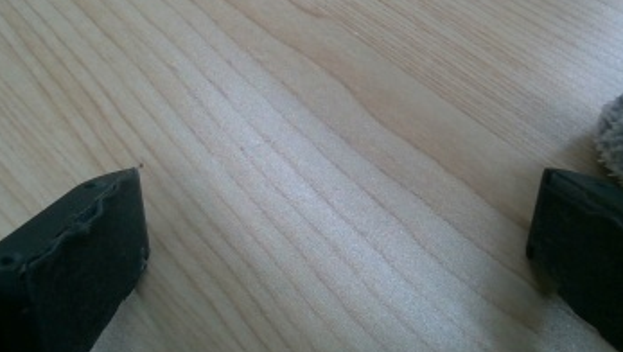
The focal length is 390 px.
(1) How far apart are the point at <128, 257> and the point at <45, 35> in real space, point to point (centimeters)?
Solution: Around 9.3 cm.
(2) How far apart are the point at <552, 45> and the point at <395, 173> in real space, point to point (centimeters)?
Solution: Around 7.1 cm.
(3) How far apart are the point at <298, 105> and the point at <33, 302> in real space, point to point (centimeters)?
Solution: Around 8.0 cm.
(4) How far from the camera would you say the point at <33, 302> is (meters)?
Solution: The camera is 0.054 m from the point at <33, 302>.
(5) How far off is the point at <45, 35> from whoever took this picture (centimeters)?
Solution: 12.4 cm.
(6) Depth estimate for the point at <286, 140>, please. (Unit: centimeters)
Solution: 10.9 cm or so.
